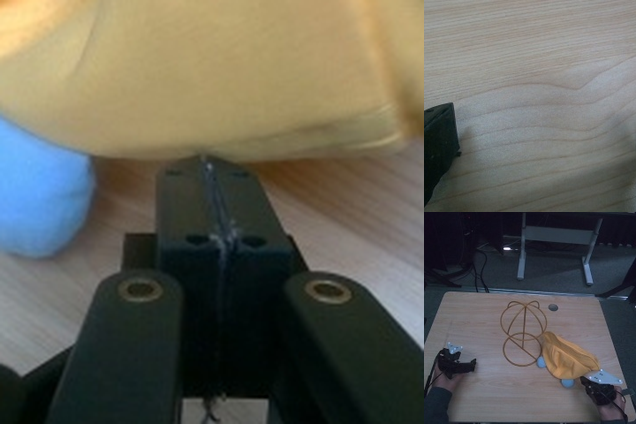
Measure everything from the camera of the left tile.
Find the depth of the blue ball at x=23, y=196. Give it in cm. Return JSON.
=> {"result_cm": 12.6}
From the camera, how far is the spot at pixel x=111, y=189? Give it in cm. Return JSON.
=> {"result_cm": 15.8}
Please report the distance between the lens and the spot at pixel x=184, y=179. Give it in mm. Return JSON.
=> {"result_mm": 104}
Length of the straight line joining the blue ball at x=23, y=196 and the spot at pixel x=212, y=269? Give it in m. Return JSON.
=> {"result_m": 0.064}
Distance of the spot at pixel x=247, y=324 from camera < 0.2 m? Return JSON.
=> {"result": true}
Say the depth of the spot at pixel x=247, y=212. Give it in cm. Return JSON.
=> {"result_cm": 9.0}
